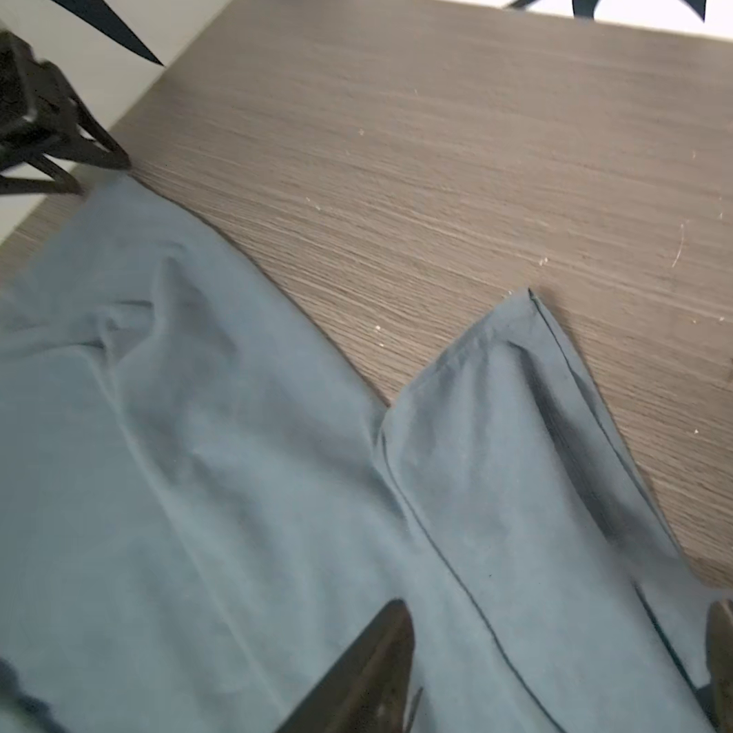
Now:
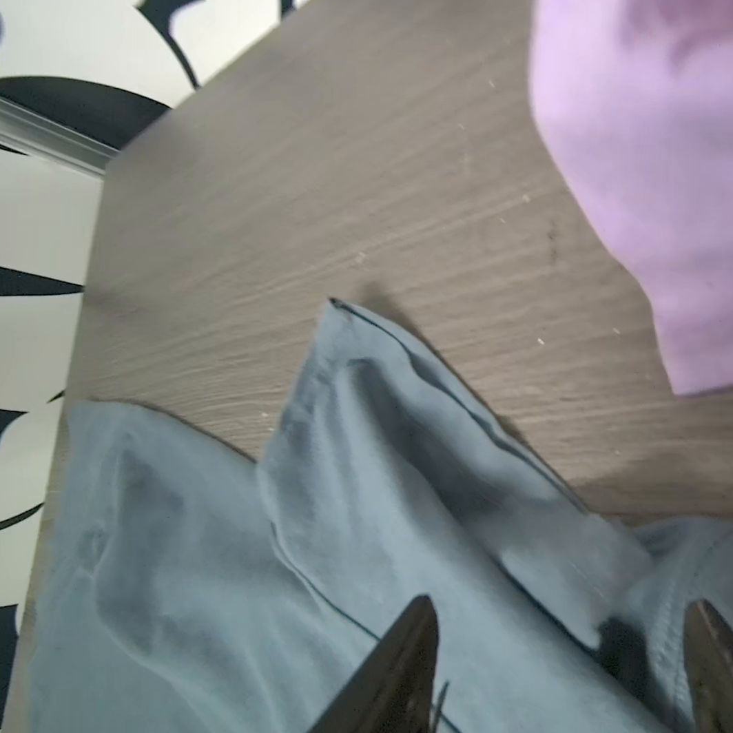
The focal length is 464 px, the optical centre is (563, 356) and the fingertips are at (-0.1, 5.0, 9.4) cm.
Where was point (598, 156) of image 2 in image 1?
out of view
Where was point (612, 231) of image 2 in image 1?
out of view
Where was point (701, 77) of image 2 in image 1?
out of view
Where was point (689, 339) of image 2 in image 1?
out of view
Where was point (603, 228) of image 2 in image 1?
out of view
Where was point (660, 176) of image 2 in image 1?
out of view
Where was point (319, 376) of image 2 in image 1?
[480, 339]
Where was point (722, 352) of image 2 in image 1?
out of view
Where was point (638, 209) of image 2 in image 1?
out of view
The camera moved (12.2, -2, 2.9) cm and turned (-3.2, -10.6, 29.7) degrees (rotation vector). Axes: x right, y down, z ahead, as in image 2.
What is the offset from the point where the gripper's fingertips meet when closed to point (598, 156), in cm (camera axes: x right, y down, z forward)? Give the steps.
Match in image 1: out of view, so can't triangulate
Depth by eye ~ 10.3 cm
Right of the camera ~ 0.8 cm
Down from the camera ~ -4.2 cm
Offset = (right, down, depth) - fingertips = (0.8, -4.2, 10.3) - (-0.1, 5.0, 9.4) = (0.9, -9.2, 0.9) cm
Between the fingers? no
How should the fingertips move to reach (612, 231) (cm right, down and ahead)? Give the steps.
Match in image 1: out of view, so can't triangulate
Depth by eye ~ 12.7 cm
Right of the camera ~ 1.3 cm
Down from the camera ~ -3.2 cm
Offset = (right, down, depth) - fingertips = (1.3, -3.2, 12.7) - (-0.1, 5.0, 9.4) = (1.4, -8.2, 3.3) cm
Between the fingers? no
